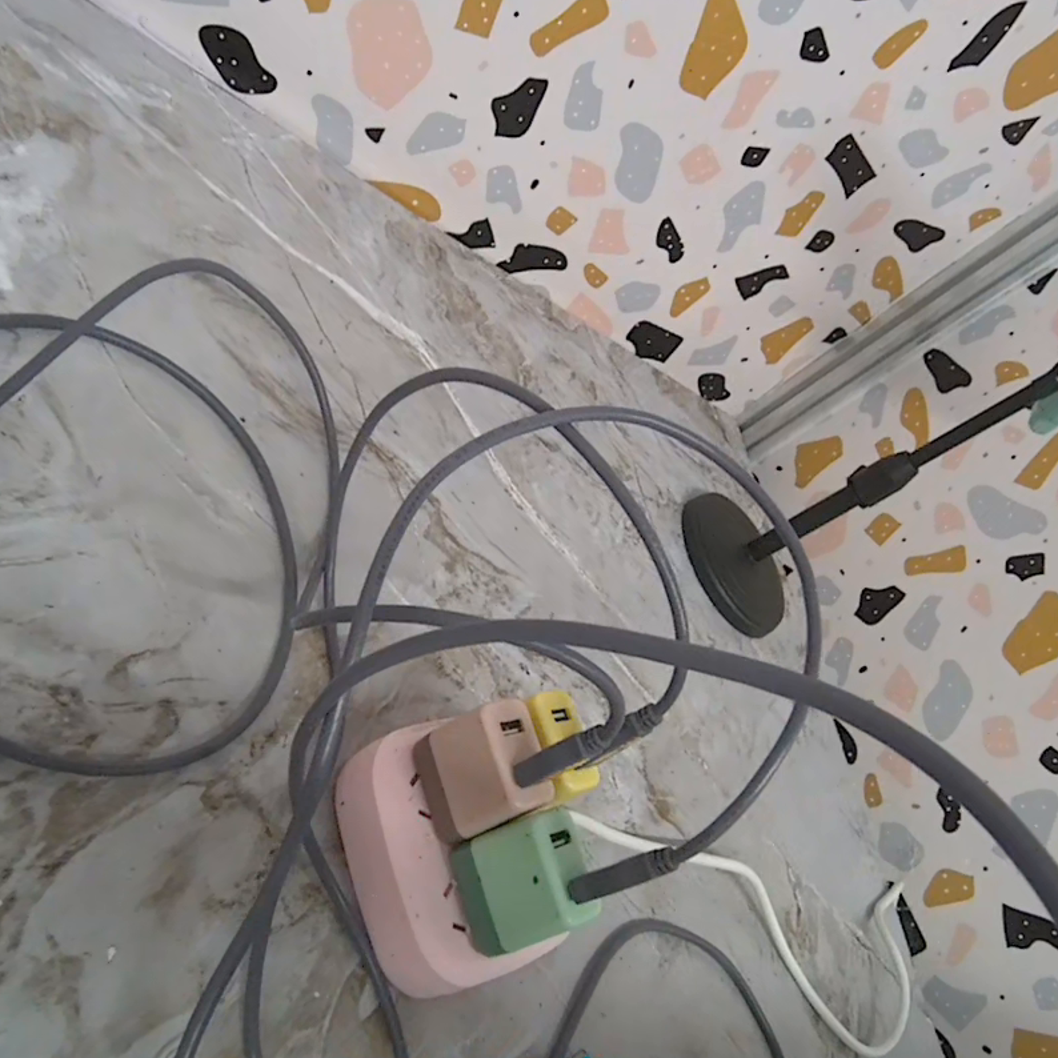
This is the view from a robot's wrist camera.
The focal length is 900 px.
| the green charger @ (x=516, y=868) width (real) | 2 in |
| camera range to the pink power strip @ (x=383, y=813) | 13 in |
